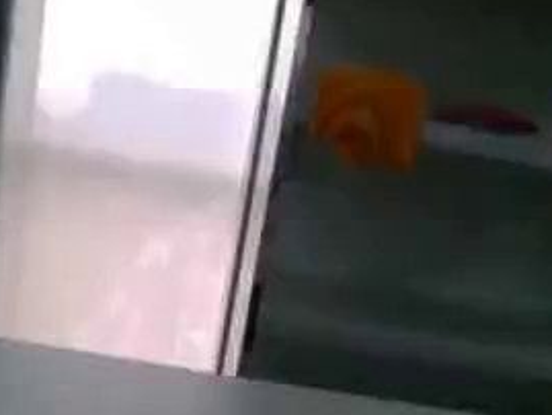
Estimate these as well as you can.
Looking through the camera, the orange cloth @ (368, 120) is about 110.4 cm away.
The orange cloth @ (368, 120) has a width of 18.0 cm.
